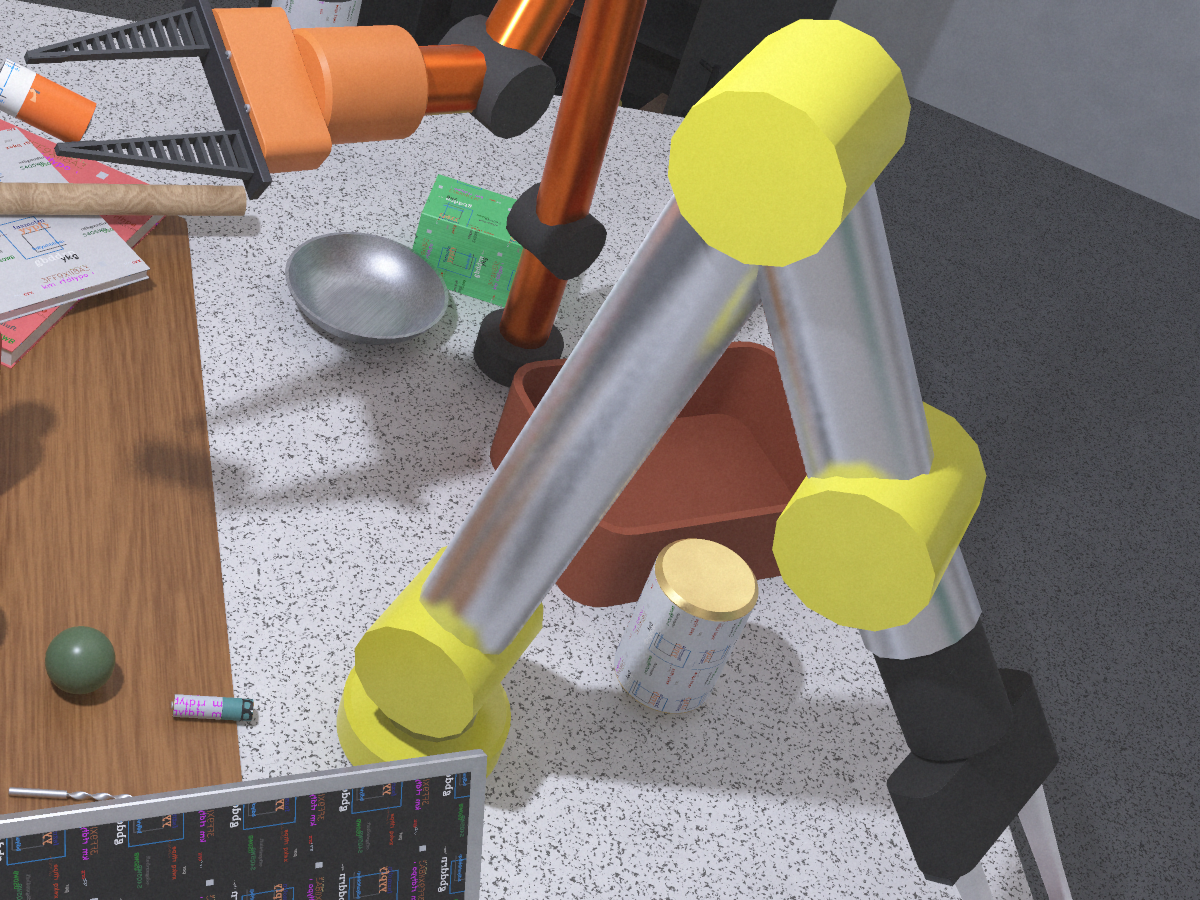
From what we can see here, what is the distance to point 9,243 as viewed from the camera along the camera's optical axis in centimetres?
135.9

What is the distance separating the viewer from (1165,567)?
291.9 centimetres

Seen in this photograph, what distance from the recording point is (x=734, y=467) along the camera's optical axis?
144.6 centimetres

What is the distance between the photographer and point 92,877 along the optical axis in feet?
2.810

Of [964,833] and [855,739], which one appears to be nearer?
[964,833]

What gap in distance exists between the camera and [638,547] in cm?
125.8

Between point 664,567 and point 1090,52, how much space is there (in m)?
2.834

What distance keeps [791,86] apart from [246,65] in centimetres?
36.5

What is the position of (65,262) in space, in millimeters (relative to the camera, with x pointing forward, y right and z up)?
(1361, -415, 145)

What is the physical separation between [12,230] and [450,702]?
580mm

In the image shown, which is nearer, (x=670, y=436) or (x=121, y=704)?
(x=121, y=704)

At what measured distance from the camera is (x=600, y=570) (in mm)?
1267

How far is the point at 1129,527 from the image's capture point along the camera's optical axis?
2970 mm

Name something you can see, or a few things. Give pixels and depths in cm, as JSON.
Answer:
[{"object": "bowl", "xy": [366, 287], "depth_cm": 148.1}, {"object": "battery", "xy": [44, 103], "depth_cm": 91.4}]

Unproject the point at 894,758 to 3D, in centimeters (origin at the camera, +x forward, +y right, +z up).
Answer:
(126.7, 21.3, -22.3)

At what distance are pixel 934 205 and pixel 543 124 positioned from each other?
1961 millimetres

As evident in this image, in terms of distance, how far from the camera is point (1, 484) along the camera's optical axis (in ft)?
4.004

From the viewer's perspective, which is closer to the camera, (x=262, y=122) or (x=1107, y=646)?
(x=262, y=122)
